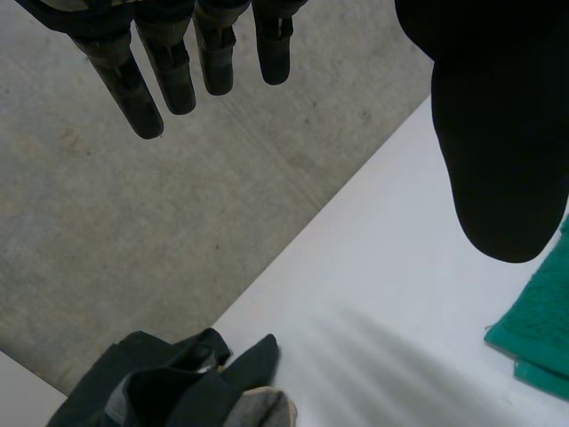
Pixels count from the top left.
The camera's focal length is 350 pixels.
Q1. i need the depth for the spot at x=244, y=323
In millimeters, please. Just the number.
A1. 570

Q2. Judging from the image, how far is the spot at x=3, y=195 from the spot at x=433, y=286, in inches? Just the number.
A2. 25

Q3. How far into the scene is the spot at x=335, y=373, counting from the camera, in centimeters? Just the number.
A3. 33

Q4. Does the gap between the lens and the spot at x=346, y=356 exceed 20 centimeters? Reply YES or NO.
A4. YES

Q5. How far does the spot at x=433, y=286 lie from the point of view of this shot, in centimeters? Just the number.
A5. 33

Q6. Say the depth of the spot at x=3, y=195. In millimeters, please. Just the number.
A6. 558

